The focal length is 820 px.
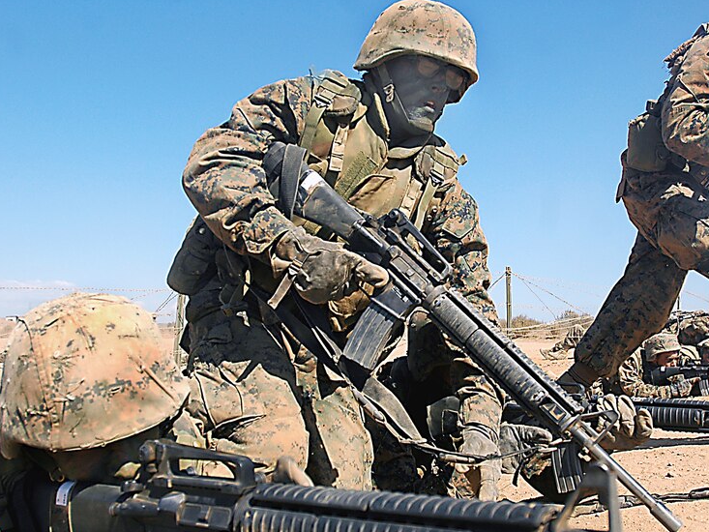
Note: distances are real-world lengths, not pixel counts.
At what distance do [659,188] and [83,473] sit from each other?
5194 millimetres

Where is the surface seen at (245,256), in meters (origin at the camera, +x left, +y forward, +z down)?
(0.55, 4.13, -0.05)

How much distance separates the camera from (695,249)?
6.22 m

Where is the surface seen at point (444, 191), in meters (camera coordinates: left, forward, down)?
(-0.53, 4.77, -0.44)

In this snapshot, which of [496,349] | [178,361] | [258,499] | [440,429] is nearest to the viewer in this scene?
[258,499]

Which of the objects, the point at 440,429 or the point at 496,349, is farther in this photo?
the point at 440,429

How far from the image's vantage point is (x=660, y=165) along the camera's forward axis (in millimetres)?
6560

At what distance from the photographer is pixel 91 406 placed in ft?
9.23

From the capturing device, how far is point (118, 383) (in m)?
2.88

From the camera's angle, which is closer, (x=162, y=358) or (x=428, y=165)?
(x=162, y=358)

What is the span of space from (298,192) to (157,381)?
139cm

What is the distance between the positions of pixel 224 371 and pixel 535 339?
2084 centimetres

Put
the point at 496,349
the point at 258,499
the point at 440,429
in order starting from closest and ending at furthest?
1. the point at 258,499
2. the point at 496,349
3. the point at 440,429

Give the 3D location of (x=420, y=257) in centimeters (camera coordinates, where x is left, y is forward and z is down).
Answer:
(-33, 404, -4)

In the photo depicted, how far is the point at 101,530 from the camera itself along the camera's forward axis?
2751mm

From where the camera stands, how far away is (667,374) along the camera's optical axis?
10114mm

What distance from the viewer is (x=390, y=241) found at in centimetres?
407

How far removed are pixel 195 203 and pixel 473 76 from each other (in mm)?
1752

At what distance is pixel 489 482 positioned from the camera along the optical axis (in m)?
3.96

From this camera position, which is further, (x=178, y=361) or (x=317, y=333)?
(x=178, y=361)

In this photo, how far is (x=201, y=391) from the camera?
3.88 metres

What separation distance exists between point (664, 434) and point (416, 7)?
20.7 feet

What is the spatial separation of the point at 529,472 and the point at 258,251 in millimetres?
2149
